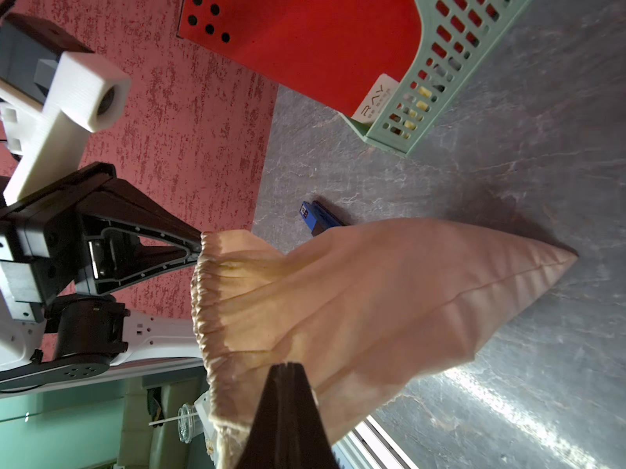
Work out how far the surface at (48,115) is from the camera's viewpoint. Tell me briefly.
The surface at (48,115) lies at roughly 11.8 centimetres from the camera.
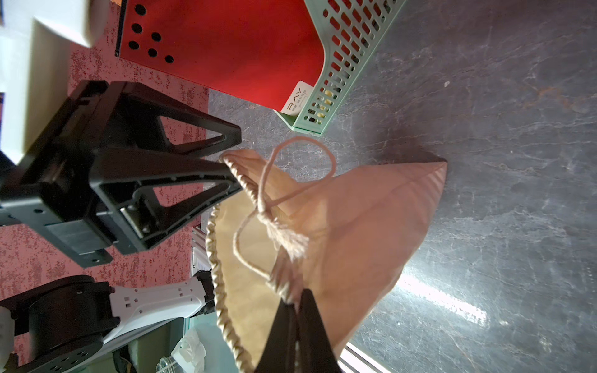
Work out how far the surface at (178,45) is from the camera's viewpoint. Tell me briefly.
The surface at (178,45) lies at roughly 21.0 centimetres from the camera.
